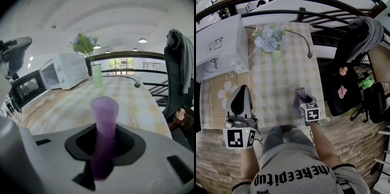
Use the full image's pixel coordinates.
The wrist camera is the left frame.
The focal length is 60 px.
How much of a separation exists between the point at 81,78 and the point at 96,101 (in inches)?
17.52

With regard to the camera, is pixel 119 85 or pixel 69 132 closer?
pixel 69 132

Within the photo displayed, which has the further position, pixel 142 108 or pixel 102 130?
pixel 142 108

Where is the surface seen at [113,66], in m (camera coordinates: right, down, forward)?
(1.800, -3.538, 5.771)

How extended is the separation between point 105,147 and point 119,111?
4.12 inches

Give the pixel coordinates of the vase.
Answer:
[96, 80]

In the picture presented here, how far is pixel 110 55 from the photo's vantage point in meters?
0.605

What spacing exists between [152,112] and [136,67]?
684.8cm

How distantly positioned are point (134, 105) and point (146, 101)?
56 mm

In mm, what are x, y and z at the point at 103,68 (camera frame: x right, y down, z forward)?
(789, -3457, 6451)

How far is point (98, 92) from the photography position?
283 mm

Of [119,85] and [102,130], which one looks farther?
[119,85]

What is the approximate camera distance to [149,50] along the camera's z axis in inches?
112.94

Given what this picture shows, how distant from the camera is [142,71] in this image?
553 mm

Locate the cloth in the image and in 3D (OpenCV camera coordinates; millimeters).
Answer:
(104, 121), at (11, 40, 87)

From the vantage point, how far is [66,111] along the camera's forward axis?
0.203 meters

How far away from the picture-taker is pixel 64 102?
0.866 feet

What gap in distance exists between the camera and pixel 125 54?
1.684 ft

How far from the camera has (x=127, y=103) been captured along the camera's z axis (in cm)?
17.3
